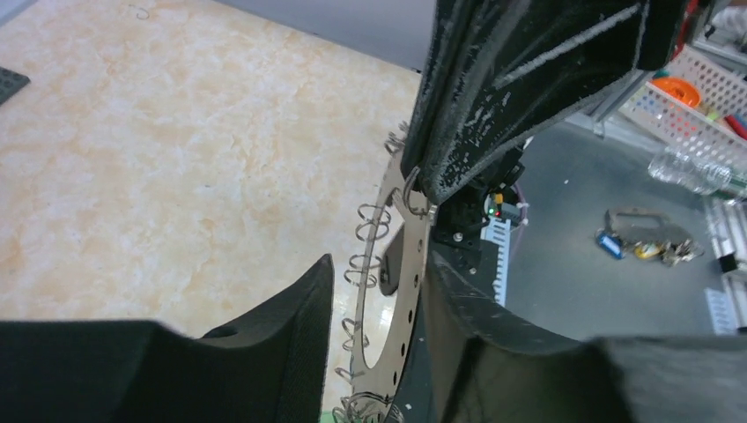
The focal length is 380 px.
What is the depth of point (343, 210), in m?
0.544
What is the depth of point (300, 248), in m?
0.500
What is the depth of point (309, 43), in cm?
70.4
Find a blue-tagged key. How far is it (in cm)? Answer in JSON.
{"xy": [608, 242], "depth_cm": 60.3}
